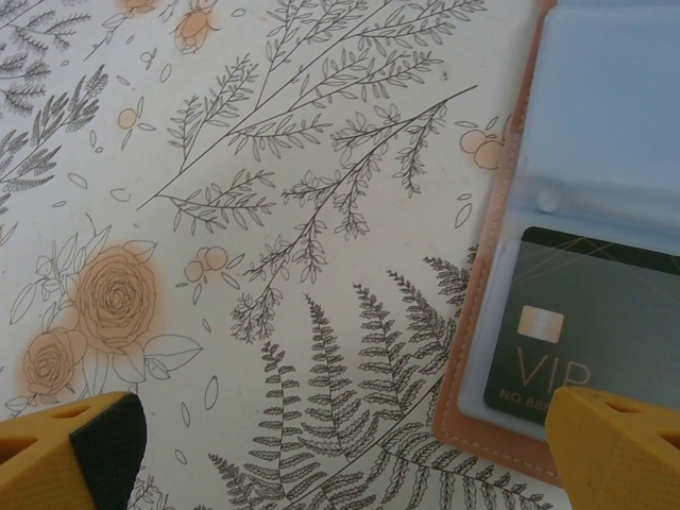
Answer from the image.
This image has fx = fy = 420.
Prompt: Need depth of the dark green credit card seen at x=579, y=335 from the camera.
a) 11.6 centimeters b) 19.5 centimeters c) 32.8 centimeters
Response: a

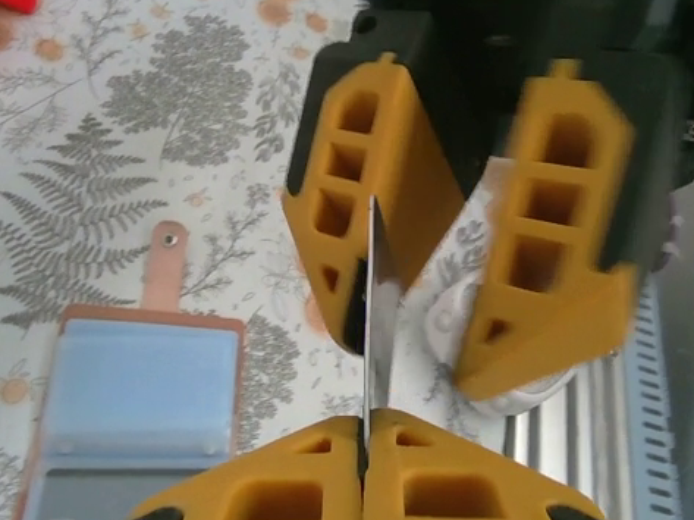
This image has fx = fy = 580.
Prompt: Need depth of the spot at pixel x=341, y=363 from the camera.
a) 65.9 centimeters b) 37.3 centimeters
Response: b

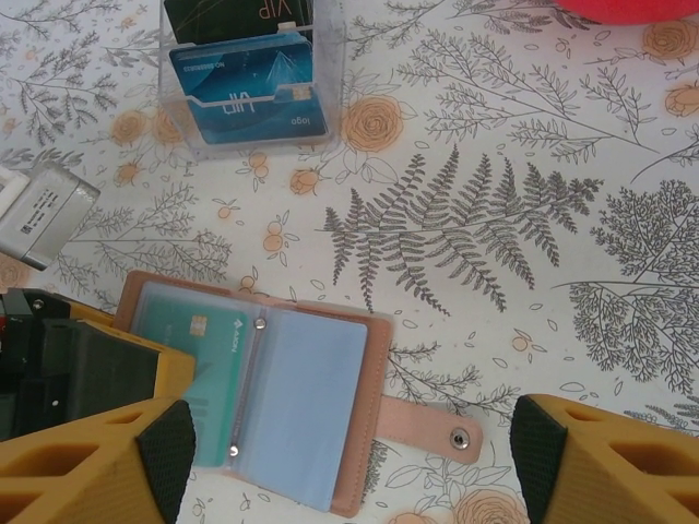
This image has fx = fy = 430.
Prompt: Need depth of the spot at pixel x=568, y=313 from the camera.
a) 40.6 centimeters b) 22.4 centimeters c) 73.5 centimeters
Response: b

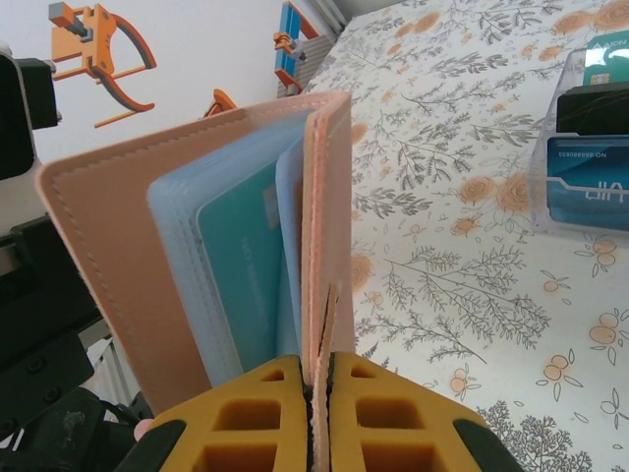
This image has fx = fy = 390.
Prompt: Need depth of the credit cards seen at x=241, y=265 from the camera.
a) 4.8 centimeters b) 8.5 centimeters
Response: b

